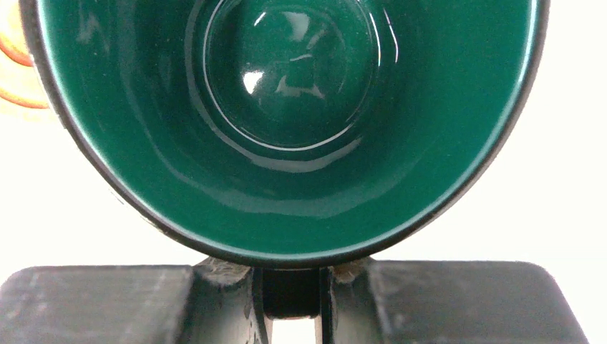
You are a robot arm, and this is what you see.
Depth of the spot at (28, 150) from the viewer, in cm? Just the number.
21.5
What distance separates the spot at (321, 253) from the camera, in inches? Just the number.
2.9
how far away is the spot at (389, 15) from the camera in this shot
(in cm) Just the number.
12.8
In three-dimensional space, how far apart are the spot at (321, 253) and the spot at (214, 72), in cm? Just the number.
9.9
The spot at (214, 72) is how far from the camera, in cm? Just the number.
13.6
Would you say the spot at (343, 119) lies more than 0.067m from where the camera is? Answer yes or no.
Yes
